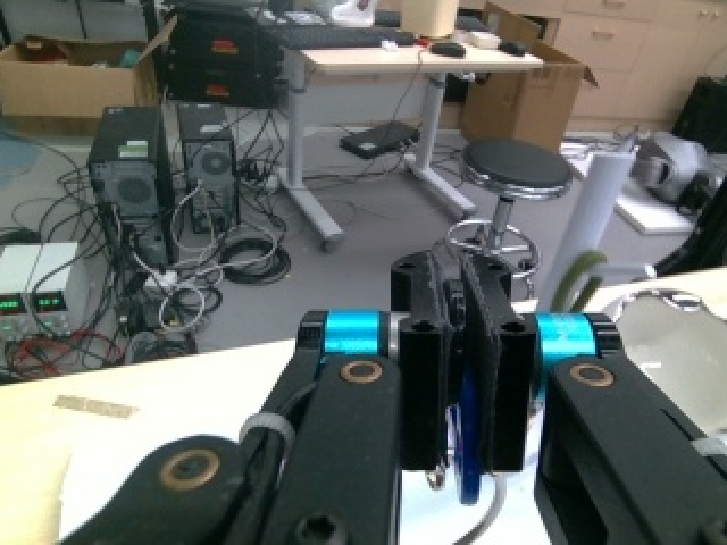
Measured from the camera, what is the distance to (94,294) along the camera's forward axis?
143.4 cm

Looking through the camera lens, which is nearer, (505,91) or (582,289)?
(582,289)

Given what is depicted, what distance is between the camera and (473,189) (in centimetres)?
219.2

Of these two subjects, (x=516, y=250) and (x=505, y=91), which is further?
(x=505, y=91)

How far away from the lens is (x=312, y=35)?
4.655 feet

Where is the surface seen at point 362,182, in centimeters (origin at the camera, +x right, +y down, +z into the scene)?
(-0.1, -38.6, 213.1)

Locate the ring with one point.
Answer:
(469, 453)

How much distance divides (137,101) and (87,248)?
2.731 feet

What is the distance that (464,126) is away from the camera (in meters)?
2.669

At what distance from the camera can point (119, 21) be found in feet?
7.906

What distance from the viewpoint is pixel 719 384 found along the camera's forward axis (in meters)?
0.397

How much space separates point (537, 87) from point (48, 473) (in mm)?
2203

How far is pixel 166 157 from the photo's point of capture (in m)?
1.595

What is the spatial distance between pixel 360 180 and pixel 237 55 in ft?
3.244

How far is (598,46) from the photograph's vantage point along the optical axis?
8.693ft

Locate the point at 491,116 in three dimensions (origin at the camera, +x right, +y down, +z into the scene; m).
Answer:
(0.632, -0.764, 2.376)

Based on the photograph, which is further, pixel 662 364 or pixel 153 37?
pixel 153 37

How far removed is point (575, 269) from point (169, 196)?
4.838ft
